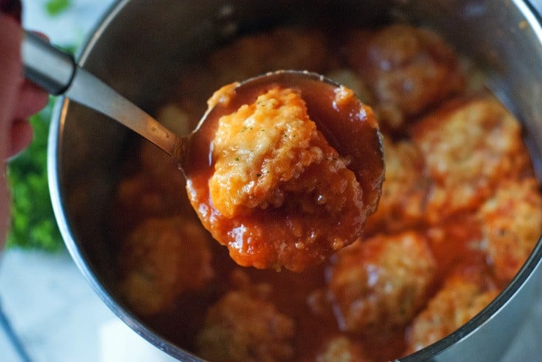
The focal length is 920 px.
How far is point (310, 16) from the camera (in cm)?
53.8
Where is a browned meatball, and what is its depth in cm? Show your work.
Position in the image: (469, 153)
Opposite edges: (429, 220), (499, 103)
Size in pixels = sqrt((499 - 429)^2 + (220 - 103)^2) = 136 px
Actual size ≈ 7.4 cm
Depth = focal length * actual size / size in pixels = 920 * 7.4 / 136 = 50.1 cm
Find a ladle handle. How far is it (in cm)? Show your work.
Position in the image: (91, 92)
Opposite edges: (21, 47), (184, 152)
Size in pixels = sqrt((184 - 21)^2 + (152 - 47)^2) = 194 px
Actual size ≈ 7.9 cm
Depth = focal length * actual size / size in pixels = 920 * 7.9 / 194 = 37.5 cm
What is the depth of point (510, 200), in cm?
48.4
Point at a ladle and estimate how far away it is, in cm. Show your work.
Position in the image: (176, 146)
Opposite edges: (24, 70), (379, 140)
Size in pixels = sqrt((379 - 24)^2 + (140 - 70)^2) = 362 px
Actual size ≈ 15.5 cm
Depth = focal length * actual size / size in pixels = 920 * 15.5 / 362 = 39.4 cm
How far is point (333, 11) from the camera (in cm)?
53.2
